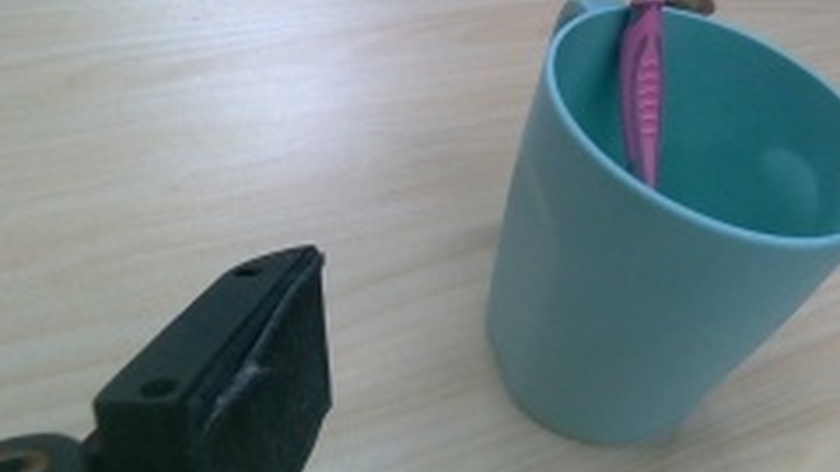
Prompt: Which image direction, left or right, takes a centred tool away from the teal cup?
Response: Left.

Prompt: With the gripper at the image centre, which of its sides is less likely to bump the teal cup, right or left?
Response: Left.

